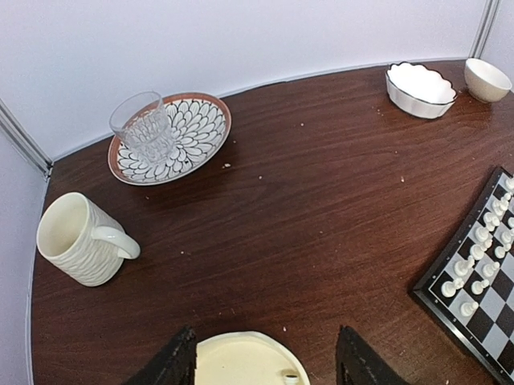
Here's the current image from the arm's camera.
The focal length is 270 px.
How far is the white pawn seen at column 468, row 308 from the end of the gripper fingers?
10.5 inches.

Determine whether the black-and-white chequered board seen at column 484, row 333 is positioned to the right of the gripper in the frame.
Yes.

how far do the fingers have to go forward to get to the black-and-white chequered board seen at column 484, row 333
2.6 inches.

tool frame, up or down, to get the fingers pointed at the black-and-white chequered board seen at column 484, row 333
Down.

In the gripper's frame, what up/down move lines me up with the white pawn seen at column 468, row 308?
Down 4.5 inches.

